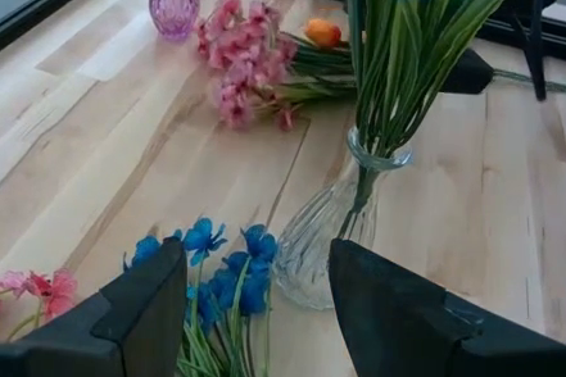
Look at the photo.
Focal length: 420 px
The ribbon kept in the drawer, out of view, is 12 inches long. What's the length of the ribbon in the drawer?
The ribbon is 12 inches long.

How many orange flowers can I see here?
There is one orange flower, near the top.

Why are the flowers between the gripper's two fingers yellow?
They aren't yellow; the flowers there are blue.

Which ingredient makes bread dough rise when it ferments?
Yeast.

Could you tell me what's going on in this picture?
A dark two-fingered gripper is reaching over a wooden surface where flowers lie around glass vessels, with long green leaves standing in a clear vase.

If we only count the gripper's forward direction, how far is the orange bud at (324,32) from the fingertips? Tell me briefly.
About 0.42 m, forward only.

